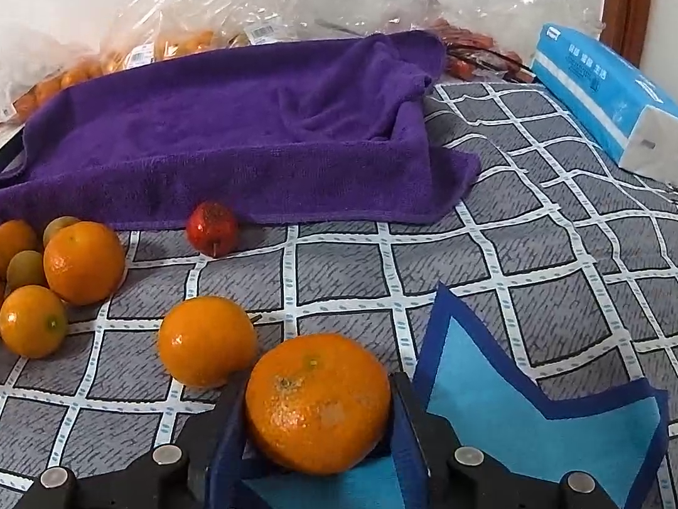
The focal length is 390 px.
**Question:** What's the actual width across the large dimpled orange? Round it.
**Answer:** 0.04 m

